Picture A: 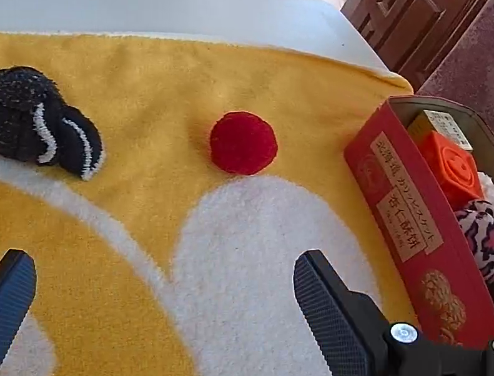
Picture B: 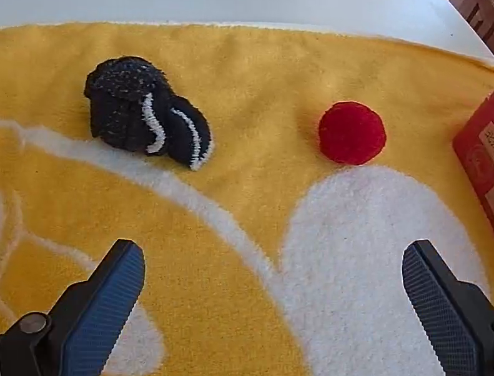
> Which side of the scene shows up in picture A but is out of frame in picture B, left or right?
Right.
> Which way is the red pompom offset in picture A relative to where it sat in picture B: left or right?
Left.
